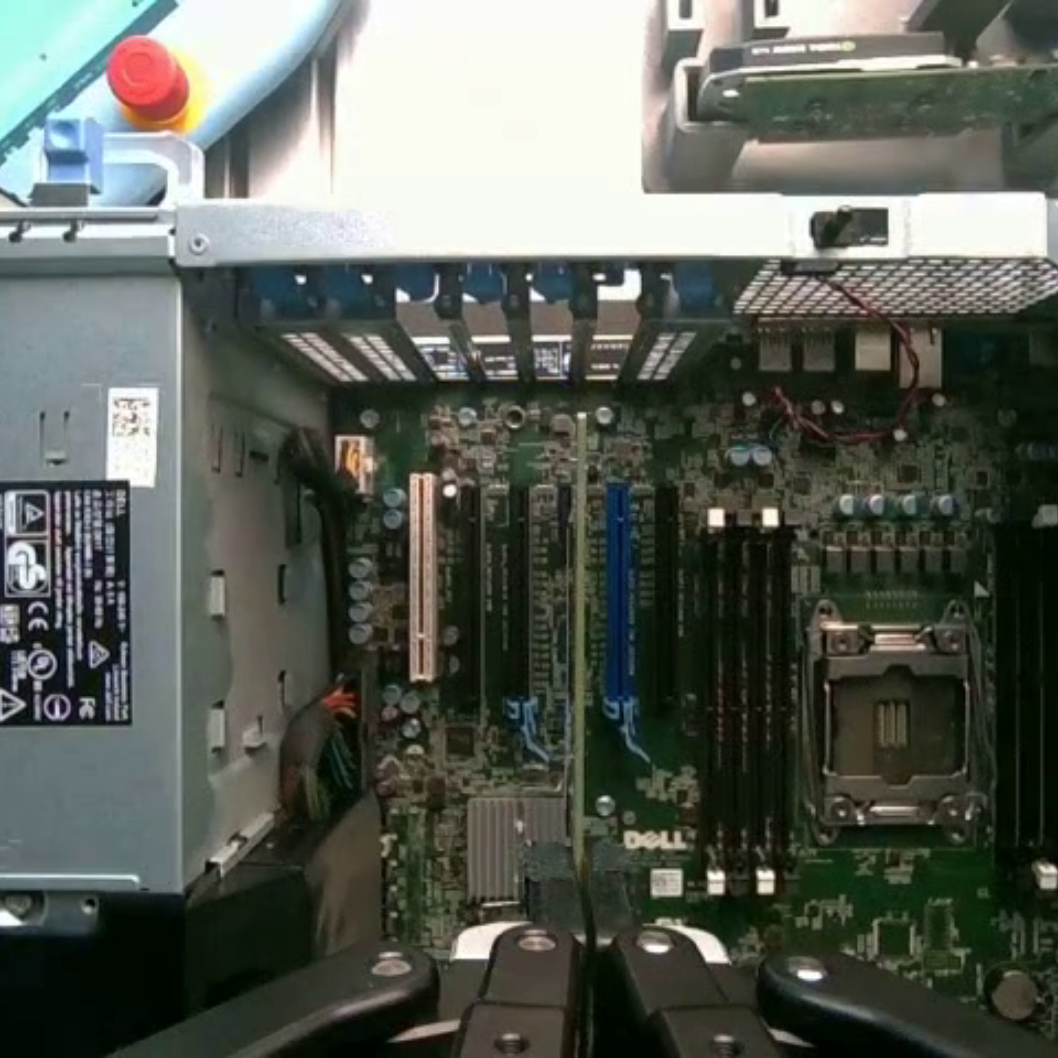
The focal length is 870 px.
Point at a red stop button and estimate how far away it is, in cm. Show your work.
Location: (148, 78)
Opposite edges: (122, 105), (172, 55)
Apparent size = √((172 − 122)² + (105 − 55)²) = 71 px
Actual size ≈ 2.8 cm
Distance = focal length × actual size ÷ apparent size = 870 × 2.8 ÷ 71 = 34.3 cm
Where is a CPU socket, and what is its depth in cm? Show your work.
Location: (887, 704)
Opposite edges: (894, 627), (894, 825)
Apparent size = 825 − 627 = 198 px
Actual size ≈ 8.3 cm
Distance = focal length × actual size ÷ apparent size = 870 × 8.3 ÷ 198 = 36.5 cm
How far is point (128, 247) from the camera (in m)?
0.222
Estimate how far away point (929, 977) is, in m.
0.365
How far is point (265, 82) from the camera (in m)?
0.357
